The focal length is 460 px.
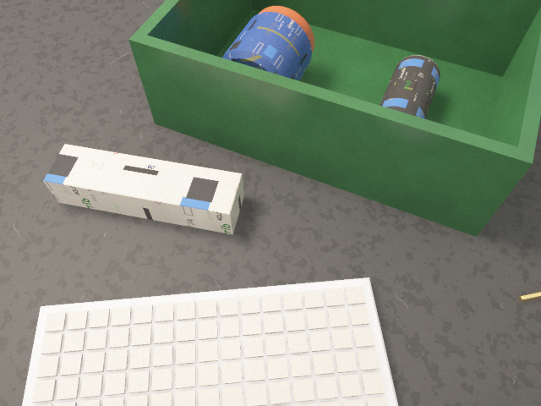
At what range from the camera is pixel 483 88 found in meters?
0.578

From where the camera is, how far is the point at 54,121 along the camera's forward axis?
55.4 cm

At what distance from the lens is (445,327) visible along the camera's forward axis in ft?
1.363

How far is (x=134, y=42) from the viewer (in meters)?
0.451

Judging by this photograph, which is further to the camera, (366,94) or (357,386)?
(366,94)

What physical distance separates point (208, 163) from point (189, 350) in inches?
8.39

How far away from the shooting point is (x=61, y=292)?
43.5 cm

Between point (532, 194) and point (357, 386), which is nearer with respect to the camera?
point (357, 386)

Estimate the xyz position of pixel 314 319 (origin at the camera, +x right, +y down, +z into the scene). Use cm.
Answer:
(3.9, 10.2, 40.3)

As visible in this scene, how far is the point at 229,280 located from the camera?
17.37 inches

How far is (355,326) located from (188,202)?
191 mm

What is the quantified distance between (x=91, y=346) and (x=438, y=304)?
0.311 metres

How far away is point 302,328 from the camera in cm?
39.8

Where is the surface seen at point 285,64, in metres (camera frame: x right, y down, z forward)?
(0.016, -0.149, 0.498)

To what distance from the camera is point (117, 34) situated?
2.111 ft

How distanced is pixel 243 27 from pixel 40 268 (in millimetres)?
411

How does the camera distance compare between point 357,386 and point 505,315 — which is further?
point 505,315
